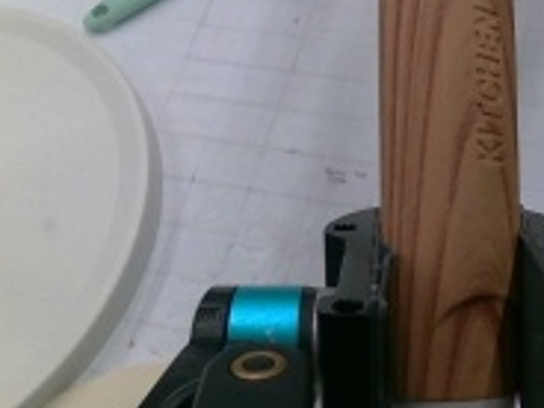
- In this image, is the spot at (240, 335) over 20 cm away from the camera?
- No.
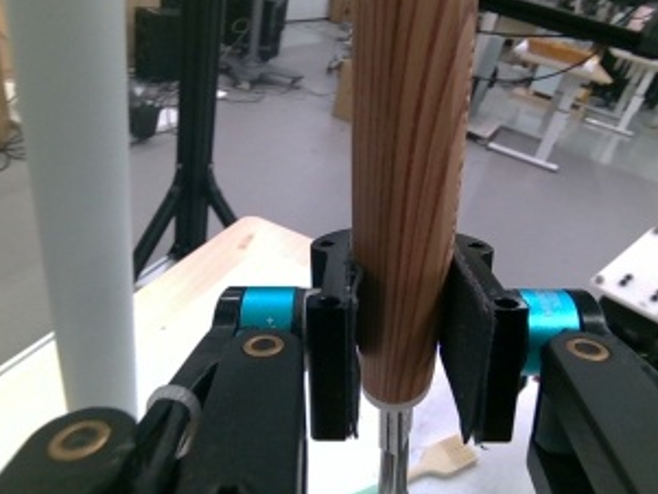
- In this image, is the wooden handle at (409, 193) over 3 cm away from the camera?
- Yes.
